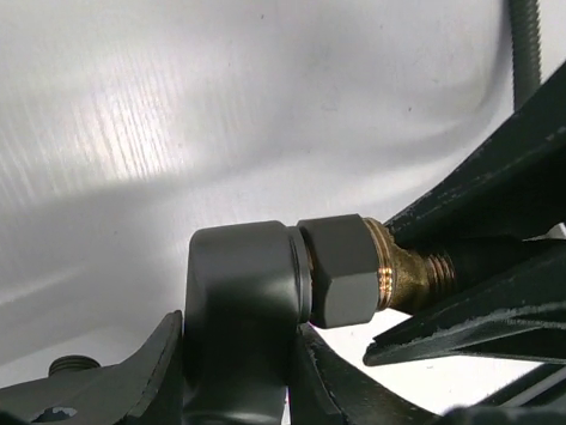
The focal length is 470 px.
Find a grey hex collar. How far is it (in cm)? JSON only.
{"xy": [339, 269], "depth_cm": 11.1}
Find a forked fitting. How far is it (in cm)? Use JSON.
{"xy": [233, 275], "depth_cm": 11.3}
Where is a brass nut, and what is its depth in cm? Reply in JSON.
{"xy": [405, 275], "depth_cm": 11.8}
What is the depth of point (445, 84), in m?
0.25
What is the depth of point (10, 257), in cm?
19.3
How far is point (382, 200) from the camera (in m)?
0.26
